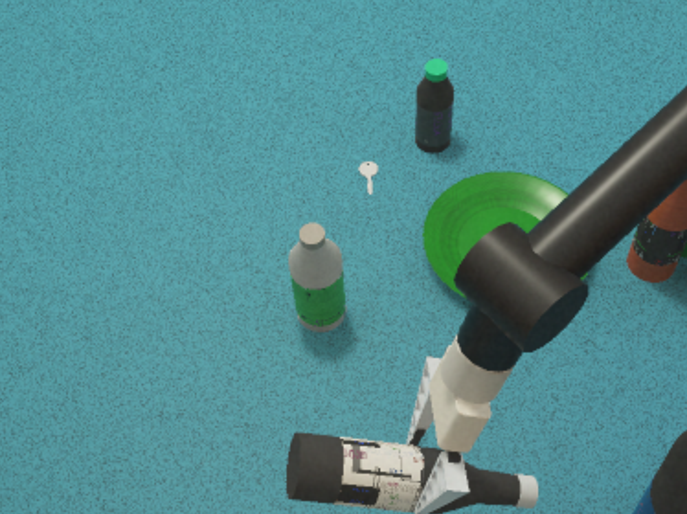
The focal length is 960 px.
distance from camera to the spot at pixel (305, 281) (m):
1.15
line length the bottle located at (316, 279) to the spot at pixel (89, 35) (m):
0.71
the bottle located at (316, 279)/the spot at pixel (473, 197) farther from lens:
spot at pixel (473, 197)
